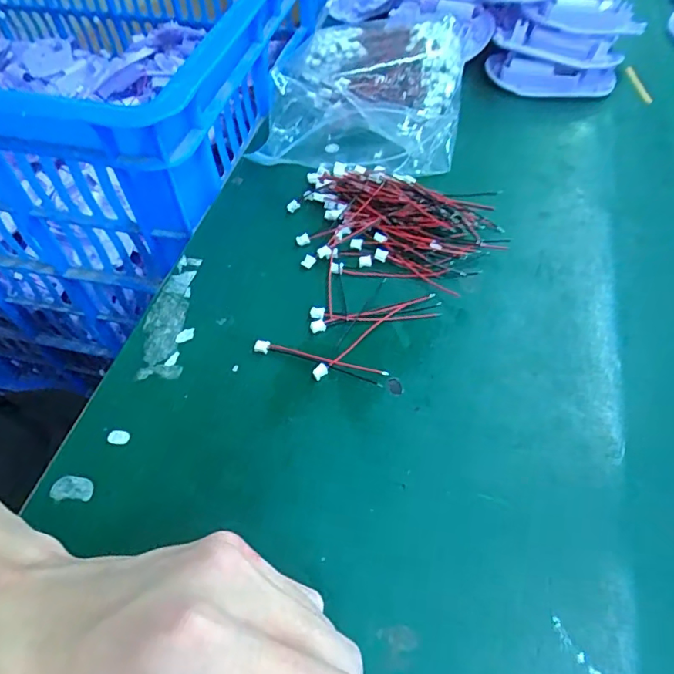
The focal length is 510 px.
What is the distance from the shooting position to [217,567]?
15.1 centimetres

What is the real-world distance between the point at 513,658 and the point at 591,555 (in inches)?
2.01

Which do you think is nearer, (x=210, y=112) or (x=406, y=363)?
(x=406, y=363)

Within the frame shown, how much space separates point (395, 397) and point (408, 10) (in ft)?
1.169

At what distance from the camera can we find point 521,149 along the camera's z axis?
357mm

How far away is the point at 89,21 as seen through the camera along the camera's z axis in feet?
2.246

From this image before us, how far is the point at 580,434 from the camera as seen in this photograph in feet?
0.772

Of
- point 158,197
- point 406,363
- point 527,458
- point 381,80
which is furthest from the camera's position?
point 381,80

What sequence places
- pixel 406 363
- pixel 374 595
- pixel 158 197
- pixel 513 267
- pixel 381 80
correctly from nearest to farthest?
pixel 374 595
pixel 406 363
pixel 513 267
pixel 158 197
pixel 381 80

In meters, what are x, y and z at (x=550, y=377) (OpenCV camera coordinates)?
(0.106, 0.020, 0.255)

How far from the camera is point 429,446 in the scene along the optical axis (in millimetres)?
237

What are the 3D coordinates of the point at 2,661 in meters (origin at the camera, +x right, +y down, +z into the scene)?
(-0.094, 0.091, 0.144)

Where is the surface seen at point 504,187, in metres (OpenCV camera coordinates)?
(0.108, -0.096, 0.331)

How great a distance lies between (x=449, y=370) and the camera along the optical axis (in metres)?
0.258

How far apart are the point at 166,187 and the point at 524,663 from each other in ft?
0.998

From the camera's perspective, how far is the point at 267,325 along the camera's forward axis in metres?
0.282

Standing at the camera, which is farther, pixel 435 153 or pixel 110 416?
pixel 435 153

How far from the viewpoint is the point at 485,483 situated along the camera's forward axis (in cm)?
22.4

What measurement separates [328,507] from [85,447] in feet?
0.394

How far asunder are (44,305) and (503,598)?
1.478 ft

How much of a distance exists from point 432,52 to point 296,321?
0.235m

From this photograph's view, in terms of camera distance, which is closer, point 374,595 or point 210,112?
point 374,595

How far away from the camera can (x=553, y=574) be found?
20.2cm
